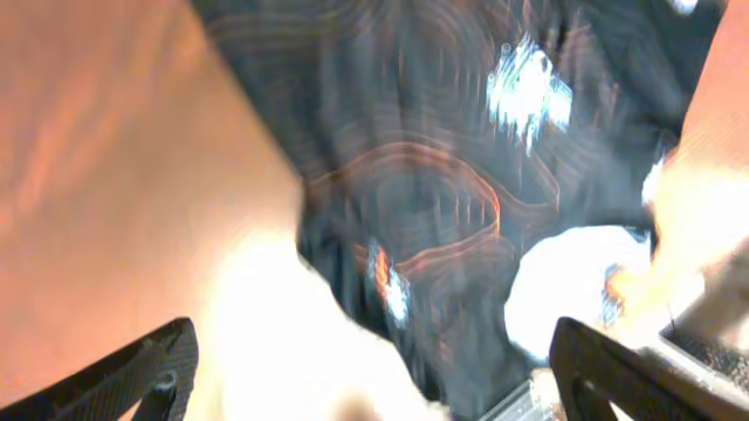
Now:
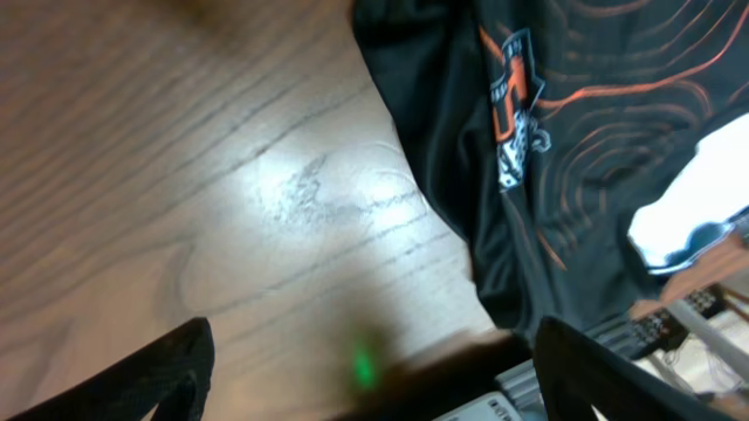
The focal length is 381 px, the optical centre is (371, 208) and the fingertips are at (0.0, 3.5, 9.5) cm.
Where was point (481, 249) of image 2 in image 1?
[400, 353]
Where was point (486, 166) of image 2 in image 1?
[383, 302]
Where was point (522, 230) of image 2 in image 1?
[421, 337]
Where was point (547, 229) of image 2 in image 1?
[438, 333]
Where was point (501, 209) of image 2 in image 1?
[401, 326]
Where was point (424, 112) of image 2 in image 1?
[337, 279]
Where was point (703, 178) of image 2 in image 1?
[537, 278]
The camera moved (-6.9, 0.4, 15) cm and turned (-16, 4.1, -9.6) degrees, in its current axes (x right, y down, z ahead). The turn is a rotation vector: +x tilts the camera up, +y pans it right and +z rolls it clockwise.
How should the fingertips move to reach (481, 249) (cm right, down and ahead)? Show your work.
In image 1: (400, 353)
Lens distortion: small
Without the rotation = (400, 353) rotated by (16, -4.1, 9.6) degrees = (357, 241)
Disparity in x = 357 - 481 = -124 px
Pixels from centre = 357 - 371 = -14 px
Depth = (focal length * move right - pixels from centre * move ahead) / disparity = (381 * (-6.9) - (-14) * 15) / (-124) = (-2628.9 - (-210)) / (-124) = -2418.9 / (-124) = 19.5 cm
Right of the camera = (x - centre x) * depth / focal length = (481 - 371) * 19.5 / 381 = 5.6 cm
Down from the camera = (y - centre y) * depth / focal length = (249 - 208) * 19.5 / 381 = 2.1 cm
Offset = (right, down, depth) - fingertips = (5.6, 2.1, 19.5) - (0.0, 3.5, 9.5) = (5.6, -1.4, 10.0) cm
Is that point where the fingertips would close? no
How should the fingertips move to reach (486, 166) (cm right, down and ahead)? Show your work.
In image 1: (383, 302)
Lens distortion: small
Without the rotation = (383, 302) rotated by (16, -4.1, 9.6) degrees = (349, 193)
Disparity in x = 349 - 486 = -137 px
Pixels from centre = 349 - 371 = -22 px
Depth = (focal length * move right - pixels from centre * move ahead) / disparity = (381 * (-6.9) - (-22) * 15) / (-137) = (-2628.9 - (-330)) / (-137) = -2298.9 / (-137) = 16.8 cm
Right of the camera = (x - centre x) * depth / focal length = (486 - 371) * 16.8 / 381 = 5.1 cm
Down from the camera = (y - centre y) * depth / focal length = (166 - 208) * 16.8 / 381 = -1.9 cm
Offset = (right, down, depth) - fingertips = (5.1, -1.9, 16.8) - (0.0, 3.5, 9.5) = (5.1, -5.4, 7.3) cm
Is that point where the fingertips would close? no
